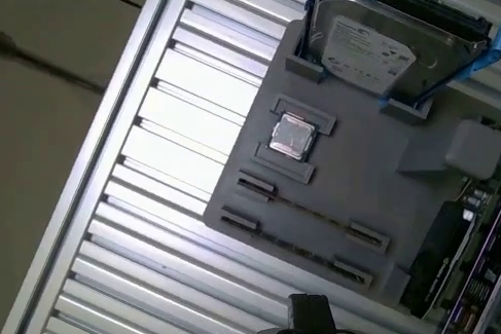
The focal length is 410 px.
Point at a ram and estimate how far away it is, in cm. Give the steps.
Position in the image: (449, 233)
Edge pixels: (409, 308), (461, 201)
Size in pixels = √((461 - 409)² + (308 - 201)²) = 119 px
True size ≈ 9.2 cm
Depth = focal length · true size / size in pixels = 410 · 9.2 / 119 = 31.7 cm
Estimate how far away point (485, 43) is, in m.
0.22
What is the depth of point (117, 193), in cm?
38.0
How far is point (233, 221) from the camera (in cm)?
35.1
